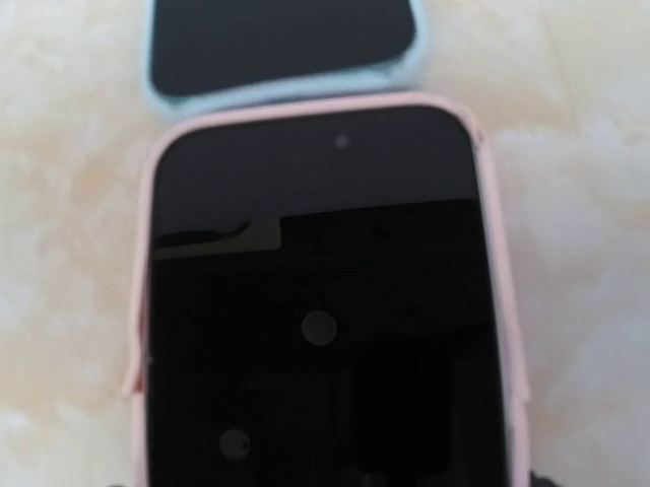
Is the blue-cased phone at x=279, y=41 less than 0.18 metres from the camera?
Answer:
Yep
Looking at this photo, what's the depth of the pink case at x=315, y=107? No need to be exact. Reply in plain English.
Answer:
It's 0.11 metres away.
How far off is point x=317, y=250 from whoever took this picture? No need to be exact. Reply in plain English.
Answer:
Close to 0.11 metres.
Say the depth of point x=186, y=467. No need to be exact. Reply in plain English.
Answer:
That's 0.10 metres.
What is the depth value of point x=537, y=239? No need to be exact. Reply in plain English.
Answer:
About 0.11 metres.
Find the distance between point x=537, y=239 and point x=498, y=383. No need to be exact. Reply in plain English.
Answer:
Around 0.04 metres, point to point.
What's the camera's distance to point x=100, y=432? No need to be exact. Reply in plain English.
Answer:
It's about 0.11 metres away.
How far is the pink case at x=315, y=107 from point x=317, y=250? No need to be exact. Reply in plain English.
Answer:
Around 0.03 metres.
